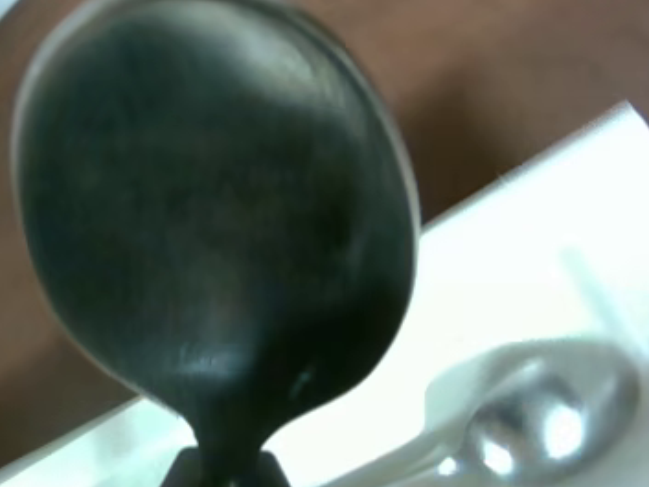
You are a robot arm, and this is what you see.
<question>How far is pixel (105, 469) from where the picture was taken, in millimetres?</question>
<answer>256</answer>
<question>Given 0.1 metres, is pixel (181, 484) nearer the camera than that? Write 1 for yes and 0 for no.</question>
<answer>1</answer>
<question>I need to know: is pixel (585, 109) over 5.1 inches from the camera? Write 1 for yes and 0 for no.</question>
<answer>1</answer>
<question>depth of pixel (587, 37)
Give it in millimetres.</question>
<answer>218</answer>
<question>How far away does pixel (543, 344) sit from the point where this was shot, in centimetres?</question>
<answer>24</answer>
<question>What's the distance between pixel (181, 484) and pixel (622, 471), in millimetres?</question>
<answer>203</answer>
